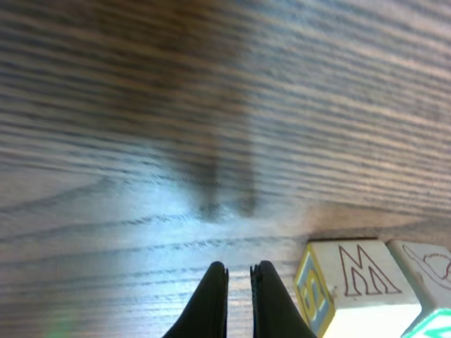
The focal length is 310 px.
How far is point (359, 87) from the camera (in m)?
0.082
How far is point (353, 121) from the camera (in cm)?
8.8
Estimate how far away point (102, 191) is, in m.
0.092
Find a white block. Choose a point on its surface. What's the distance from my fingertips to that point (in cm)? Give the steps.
Where the fingertips would meet: pixel (233, 277), depth: about 9.5 cm
White block: pixel (358, 300), depth: about 9.5 cm
Forward = object depth - fingertip depth = 9.5 - 9.5 = 0.0 cm
Right of the fingertips: about 3.9 cm
Down from the fingertips: about 0.8 cm
Total distance = sqrt(forward^2 + right^2 + down^2) = sqrt(0.0^2 + 3.9^2 + 0.8^2) = 4.0 cm
